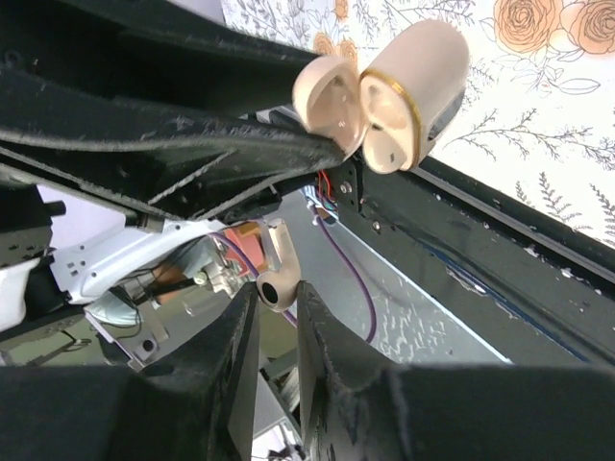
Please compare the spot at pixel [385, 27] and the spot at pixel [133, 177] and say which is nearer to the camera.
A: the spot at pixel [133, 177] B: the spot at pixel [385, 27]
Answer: A
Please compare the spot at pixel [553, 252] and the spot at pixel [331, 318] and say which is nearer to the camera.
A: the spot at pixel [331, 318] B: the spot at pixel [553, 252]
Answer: A
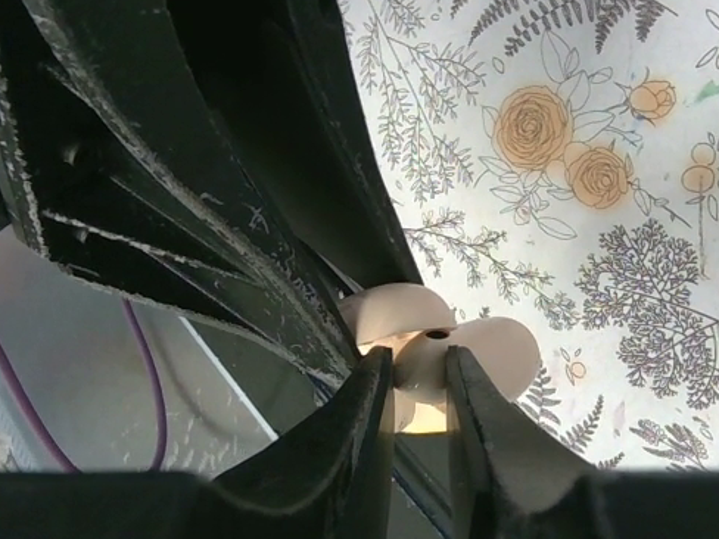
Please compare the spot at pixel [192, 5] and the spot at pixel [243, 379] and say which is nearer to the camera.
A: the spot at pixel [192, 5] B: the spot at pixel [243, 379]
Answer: A
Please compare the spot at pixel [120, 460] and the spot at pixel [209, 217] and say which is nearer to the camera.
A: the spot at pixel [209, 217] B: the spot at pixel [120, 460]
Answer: A
